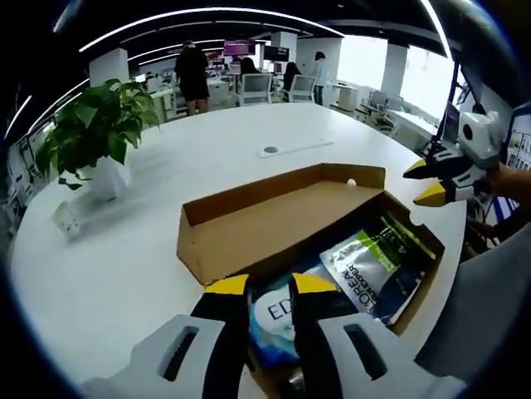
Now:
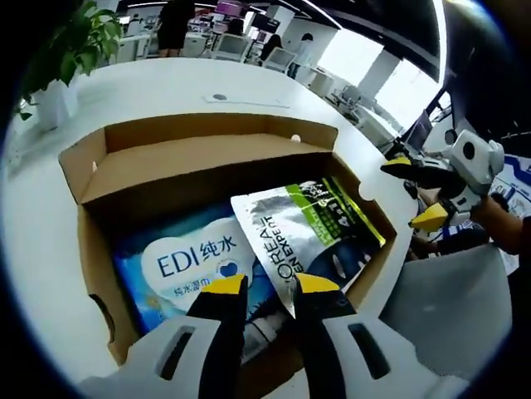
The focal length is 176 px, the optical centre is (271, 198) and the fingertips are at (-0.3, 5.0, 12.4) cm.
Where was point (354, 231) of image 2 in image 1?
[410, 255]
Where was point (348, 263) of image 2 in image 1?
[408, 282]
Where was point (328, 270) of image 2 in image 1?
[395, 292]
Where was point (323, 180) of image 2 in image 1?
[382, 219]
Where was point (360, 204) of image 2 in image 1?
[413, 230]
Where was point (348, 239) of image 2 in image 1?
[406, 263]
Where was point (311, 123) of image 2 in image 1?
[362, 167]
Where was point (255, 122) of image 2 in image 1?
[313, 173]
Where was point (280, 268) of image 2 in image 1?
[361, 297]
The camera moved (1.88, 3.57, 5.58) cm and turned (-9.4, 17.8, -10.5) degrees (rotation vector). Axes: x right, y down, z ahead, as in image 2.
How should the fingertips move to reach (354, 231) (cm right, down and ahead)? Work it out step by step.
Same point in image 1: (410, 255)
Lens distortion: too large to triangulate
Depth ≈ 18.5 cm
Right of the camera ≈ 9.6 cm
Down from the camera ≈ 3.8 cm
Offset = (right, down, depth) - fingertips = (9.6, 3.8, 18.5) - (-0.3, 5.0, 12.4) = (9.9, -1.2, 6.1) cm
Between the fingers? no
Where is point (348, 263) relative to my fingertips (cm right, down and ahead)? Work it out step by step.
Same point in image 1: (408, 282)
Lens distortion: too large to triangulate
Depth ≈ 15.5 cm
Right of the camera ≈ 7.7 cm
Down from the camera ≈ 6.4 cm
Offset = (right, down, depth) - fingertips = (7.7, 6.4, 15.5) - (-0.3, 5.0, 12.4) = (8.0, 1.4, 3.1) cm
Between the fingers? no
